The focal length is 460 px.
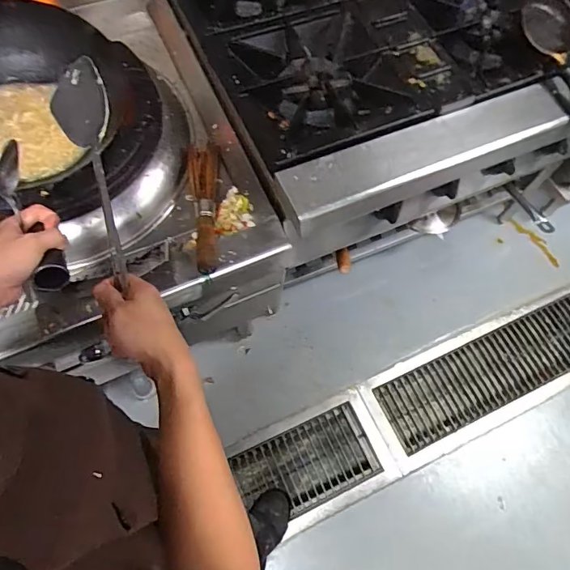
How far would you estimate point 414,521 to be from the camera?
1288 millimetres

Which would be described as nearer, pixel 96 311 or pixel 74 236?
pixel 96 311

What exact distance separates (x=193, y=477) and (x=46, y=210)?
1.205ft

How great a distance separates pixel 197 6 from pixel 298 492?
1346 millimetres

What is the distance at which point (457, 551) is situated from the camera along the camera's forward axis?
1.25m

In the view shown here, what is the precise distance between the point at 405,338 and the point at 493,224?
22.63 inches

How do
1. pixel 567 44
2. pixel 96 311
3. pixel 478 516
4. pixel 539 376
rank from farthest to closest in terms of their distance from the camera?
pixel 539 376
pixel 478 516
pixel 567 44
pixel 96 311

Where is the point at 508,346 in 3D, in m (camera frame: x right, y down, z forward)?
(0.764, 0.209, 1.573)

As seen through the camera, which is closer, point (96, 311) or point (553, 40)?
point (96, 311)

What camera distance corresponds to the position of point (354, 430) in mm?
1428

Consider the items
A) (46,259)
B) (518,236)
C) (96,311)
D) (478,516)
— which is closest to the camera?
(46,259)

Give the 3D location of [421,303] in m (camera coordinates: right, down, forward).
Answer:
(0.489, 0.065, 1.651)

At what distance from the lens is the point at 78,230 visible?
2.590 feet

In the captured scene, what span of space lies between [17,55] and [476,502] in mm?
1524

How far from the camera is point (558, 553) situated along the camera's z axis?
127.8 cm

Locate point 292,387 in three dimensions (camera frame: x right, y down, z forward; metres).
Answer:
(0.024, 0.323, 1.451)

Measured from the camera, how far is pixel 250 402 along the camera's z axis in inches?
55.46

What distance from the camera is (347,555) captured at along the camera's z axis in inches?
49.20

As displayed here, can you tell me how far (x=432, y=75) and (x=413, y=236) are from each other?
730 mm

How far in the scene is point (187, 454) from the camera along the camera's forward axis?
396mm

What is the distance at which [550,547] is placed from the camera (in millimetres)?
1283

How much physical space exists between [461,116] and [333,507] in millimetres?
1076

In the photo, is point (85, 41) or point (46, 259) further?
point (85, 41)
